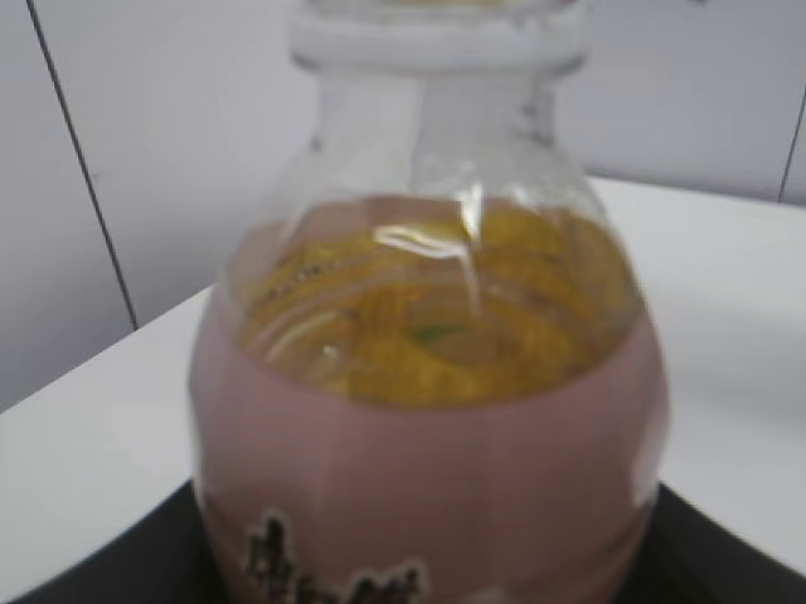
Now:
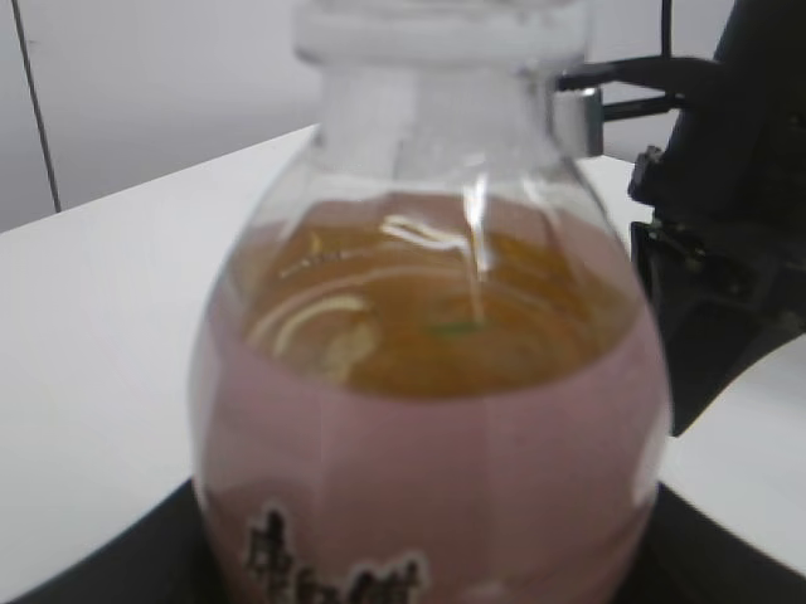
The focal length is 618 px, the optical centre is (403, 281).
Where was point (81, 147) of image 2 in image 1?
[147, 259]
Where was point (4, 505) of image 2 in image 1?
out of view
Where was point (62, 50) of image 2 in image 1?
[122, 178]
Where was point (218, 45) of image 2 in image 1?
[258, 143]
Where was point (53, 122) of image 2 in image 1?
[121, 242]
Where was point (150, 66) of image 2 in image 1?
[200, 174]
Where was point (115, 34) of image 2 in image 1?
[166, 153]
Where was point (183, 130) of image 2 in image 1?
[235, 224]
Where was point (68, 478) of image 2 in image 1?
out of view
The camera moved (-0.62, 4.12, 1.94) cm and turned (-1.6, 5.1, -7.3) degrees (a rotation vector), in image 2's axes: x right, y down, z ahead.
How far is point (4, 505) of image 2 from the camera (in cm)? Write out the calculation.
Same point in image 1: out of view, so can't triangulate
Depth: about 22.0 cm
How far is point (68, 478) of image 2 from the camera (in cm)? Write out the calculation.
Same point in image 1: out of view, so can't triangulate
Depth: about 23.2 cm
